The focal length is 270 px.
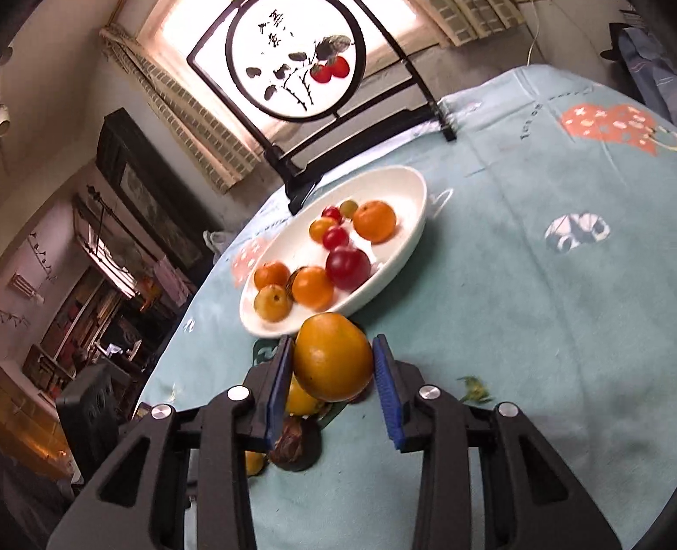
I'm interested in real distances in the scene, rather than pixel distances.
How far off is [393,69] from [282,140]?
61.8 centimetres

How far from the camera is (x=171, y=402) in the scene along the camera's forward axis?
332 millimetres

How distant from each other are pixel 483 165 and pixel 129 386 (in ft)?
11.964

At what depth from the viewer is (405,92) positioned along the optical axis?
0.847 metres

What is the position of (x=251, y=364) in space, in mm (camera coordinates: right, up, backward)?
(-95, -98, -272)

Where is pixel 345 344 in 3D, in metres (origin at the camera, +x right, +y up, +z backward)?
(0.003, -0.030, -0.113)

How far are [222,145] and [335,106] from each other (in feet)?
3.133

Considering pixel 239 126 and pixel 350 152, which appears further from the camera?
pixel 239 126

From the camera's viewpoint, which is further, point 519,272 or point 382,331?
point 382,331

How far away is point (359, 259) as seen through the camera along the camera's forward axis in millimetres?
218

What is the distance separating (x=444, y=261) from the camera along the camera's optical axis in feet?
0.670

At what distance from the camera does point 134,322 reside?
3131mm

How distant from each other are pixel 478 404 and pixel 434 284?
0.101m

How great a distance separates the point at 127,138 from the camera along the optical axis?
3.712ft

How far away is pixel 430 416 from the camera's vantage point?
0.231ft

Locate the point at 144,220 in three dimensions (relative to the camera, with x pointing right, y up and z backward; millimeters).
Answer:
(-1447, 407, -1588)

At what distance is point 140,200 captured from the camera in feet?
4.737

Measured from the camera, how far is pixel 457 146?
1.056 feet

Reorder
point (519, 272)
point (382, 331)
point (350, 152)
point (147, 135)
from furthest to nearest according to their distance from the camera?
1. point (147, 135)
2. point (350, 152)
3. point (382, 331)
4. point (519, 272)

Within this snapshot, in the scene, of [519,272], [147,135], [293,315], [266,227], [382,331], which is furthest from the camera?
[147,135]

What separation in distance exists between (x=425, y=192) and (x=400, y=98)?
36.18 inches

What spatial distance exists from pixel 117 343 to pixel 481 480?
4460mm

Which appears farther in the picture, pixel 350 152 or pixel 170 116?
pixel 170 116
